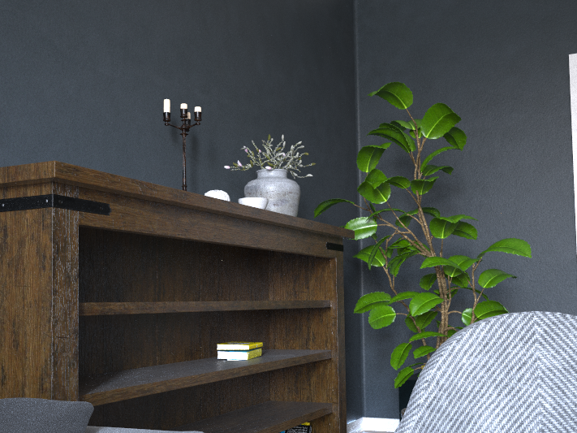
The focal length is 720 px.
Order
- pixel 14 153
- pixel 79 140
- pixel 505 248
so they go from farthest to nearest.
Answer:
pixel 505 248 → pixel 79 140 → pixel 14 153

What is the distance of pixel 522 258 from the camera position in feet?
14.1

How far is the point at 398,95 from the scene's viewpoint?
3594 millimetres

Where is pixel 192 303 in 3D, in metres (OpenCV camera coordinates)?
(-0.30, 0.27, 2.27)

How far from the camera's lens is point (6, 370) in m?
1.74

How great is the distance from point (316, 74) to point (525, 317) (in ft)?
10.3

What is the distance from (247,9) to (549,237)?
7.20ft

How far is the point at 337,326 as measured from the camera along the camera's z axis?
3241 mm

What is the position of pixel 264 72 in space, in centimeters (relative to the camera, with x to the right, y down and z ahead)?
(-12, -73, 370)

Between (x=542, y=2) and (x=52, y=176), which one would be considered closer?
(x=52, y=176)

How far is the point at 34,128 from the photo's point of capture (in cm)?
226

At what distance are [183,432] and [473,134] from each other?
3553 mm

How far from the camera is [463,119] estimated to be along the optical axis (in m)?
4.56

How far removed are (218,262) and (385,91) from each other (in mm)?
1226

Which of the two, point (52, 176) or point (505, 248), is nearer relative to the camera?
point (52, 176)

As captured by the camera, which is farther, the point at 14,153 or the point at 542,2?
the point at 542,2

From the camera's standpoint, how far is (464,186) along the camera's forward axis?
4510 mm

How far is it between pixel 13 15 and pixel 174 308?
39.3 inches

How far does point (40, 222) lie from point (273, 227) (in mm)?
1131

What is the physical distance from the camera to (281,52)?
3886mm

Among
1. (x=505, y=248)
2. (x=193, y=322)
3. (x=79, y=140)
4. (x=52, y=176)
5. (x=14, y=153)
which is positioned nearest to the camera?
(x=52, y=176)

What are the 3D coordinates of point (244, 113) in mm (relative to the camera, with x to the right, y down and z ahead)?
(-208, -490, 3479)

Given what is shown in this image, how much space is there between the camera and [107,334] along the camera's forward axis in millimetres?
2419
